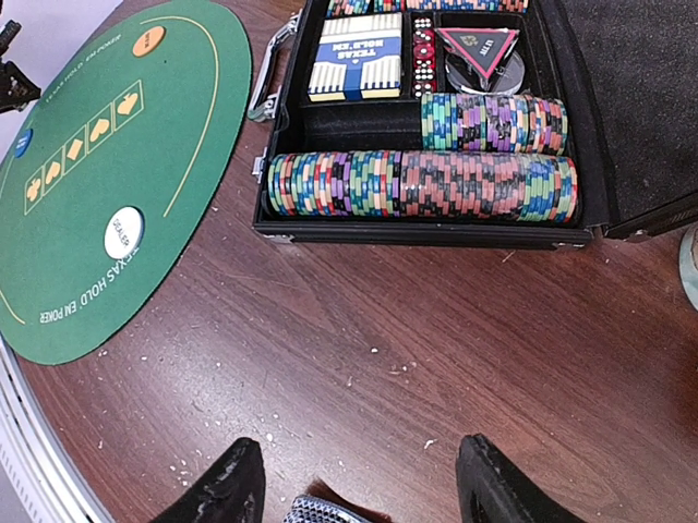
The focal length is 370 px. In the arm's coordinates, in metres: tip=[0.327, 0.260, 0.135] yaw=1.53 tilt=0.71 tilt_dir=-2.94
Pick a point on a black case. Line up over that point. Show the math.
Black case: at (333, 125)
Spot straight below the gripper: (400, 406)
Error right in the image ≈ -0.039 m
Error up in the image ≈ 0.192 m
Image right, in the arm's axes = (cos(yaw), sin(yaw)) = (cos(1.53), sin(1.53)) = (0.041, 0.999)
Image up, in the arm's axes = (-sin(yaw), cos(yaw)) = (-0.999, 0.041)
Move = error right × image right + error up × image up = -0.039 × (0.041, 0.999) + 0.192 × (-0.999, 0.041) = (-0.193, -0.031) m
New position = tip + move = (0.327, 0.260) + (-0.193, -0.031) = (0.134, 0.229) m
Distance to move = √((-0.193)² + (-0.031)²) = 0.195 m
Lined up before the move (within 0.02 m)? 0.195 ≥ 0.02, so no
